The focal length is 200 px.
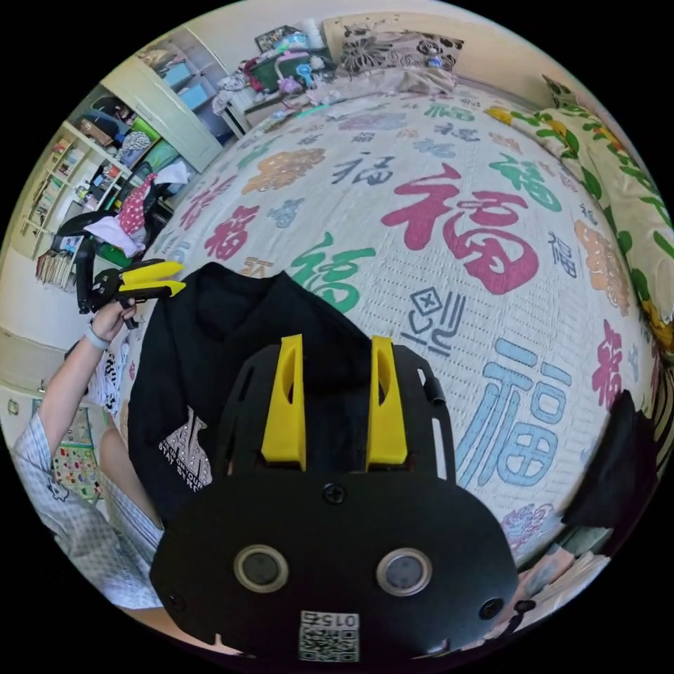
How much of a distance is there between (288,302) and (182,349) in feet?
0.682

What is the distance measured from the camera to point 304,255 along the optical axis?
21.9cm

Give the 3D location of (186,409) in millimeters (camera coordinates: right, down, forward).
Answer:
(-224, 98, 229)

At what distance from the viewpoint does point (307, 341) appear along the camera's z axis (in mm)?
187

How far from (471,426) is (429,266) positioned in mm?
156

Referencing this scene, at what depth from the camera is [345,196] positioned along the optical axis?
8.91 inches

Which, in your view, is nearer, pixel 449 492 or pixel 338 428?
pixel 449 492

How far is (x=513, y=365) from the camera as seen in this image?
13.6 centimetres

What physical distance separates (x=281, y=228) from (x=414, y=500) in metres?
0.305

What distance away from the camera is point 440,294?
16.7 centimetres

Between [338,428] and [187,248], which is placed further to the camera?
[187,248]

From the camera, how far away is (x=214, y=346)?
23.0 centimetres

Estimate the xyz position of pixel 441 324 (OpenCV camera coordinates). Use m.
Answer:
(0.094, -0.016, 0.163)

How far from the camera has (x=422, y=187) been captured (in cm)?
19.9

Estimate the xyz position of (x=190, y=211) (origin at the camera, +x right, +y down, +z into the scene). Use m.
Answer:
(-0.426, -0.378, 0.393)

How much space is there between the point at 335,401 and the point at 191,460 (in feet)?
0.831

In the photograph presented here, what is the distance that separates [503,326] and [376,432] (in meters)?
0.169

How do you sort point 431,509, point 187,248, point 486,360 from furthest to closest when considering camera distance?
point 187,248
point 486,360
point 431,509

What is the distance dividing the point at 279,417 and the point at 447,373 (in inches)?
5.69

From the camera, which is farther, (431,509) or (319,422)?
(319,422)

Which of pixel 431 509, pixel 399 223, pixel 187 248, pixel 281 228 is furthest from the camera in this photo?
pixel 187 248

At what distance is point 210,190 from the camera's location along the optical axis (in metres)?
0.387

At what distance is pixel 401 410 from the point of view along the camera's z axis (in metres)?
0.072
